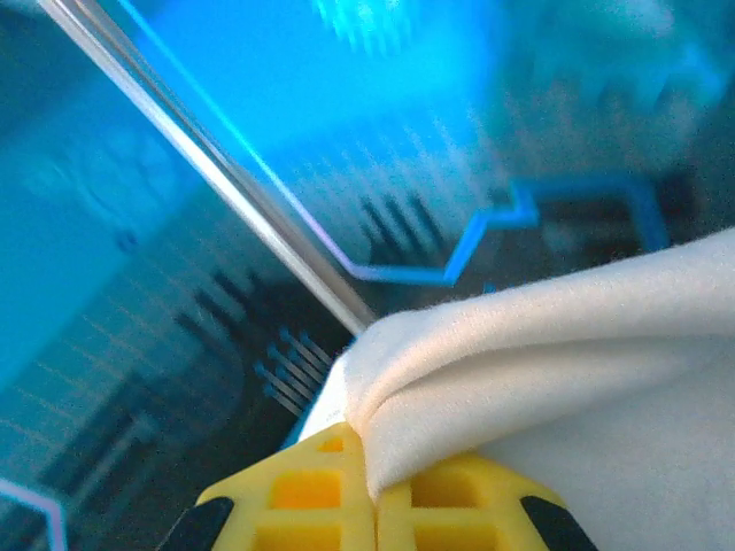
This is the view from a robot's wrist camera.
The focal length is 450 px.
* **the spot at 145,204 depth:** 64.5 centimetres
* **the spot at 131,203 observed depth:** 63.3 centimetres
* **distance camera to the spot at 97,183:** 60.4 centimetres
